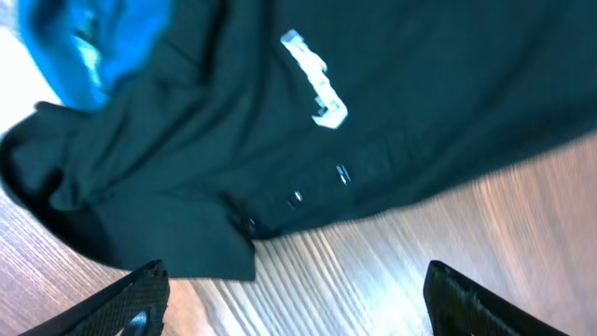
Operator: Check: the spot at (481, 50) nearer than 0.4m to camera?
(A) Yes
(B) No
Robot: (A) Yes
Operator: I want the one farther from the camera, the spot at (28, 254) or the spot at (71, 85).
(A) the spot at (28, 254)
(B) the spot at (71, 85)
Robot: (A) the spot at (28, 254)
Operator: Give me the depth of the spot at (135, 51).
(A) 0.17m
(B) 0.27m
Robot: (A) 0.17m
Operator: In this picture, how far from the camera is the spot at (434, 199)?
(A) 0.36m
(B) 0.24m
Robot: (B) 0.24m
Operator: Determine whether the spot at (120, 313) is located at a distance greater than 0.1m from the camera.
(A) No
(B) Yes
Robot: (A) No
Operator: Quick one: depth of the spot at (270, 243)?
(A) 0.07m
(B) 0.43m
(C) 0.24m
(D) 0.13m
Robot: (C) 0.24m
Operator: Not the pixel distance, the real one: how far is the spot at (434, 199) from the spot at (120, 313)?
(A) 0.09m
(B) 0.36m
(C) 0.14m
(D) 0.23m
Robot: (D) 0.23m
